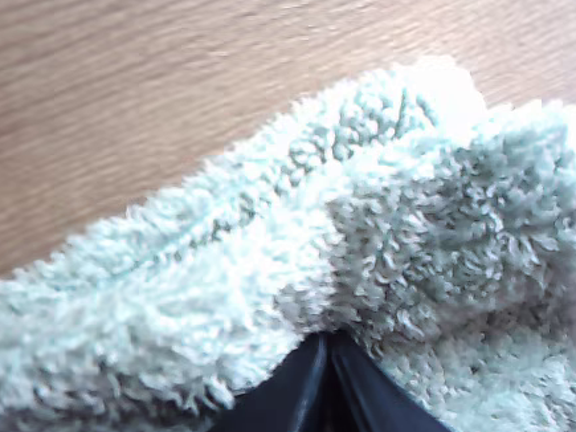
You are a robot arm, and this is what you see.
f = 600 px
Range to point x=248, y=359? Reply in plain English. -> It's 11.2 centimetres away.
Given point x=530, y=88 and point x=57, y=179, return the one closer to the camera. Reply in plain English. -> It looks like point x=57, y=179 is nearer.
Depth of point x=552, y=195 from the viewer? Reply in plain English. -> Maybe 11.5 centimetres.
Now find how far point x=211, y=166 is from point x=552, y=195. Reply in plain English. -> Somewhere around 6.7 centimetres.
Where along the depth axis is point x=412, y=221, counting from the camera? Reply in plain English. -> Estimated at 11.7 centimetres.
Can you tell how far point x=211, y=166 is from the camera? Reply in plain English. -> About 11.6 centimetres from the camera.
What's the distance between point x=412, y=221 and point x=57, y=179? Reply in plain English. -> 6.4 centimetres
